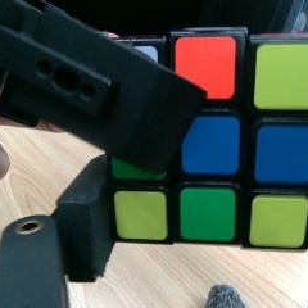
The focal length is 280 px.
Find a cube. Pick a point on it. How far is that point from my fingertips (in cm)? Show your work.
Where the fingertips would meet: pixel (204, 170), depth: about 11.2 cm
Cube: pixel (233, 148), depth: about 7.3 cm
Ahead = object depth - fingertip depth = 7.3 - 11.2 = -3.9 cm
Right of the fingertips: about 0.4 cm
Down from the fingertips: about -0.8 cm
Total distance = sqrt(ahead^2 + right^2 + down^2) = sqrt((-3.9)^2 + 0.4^2 + (-0.8)^2) = 4.0 cm
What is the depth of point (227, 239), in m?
0.08
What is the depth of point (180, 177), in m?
0.08
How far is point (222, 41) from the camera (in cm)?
6.5
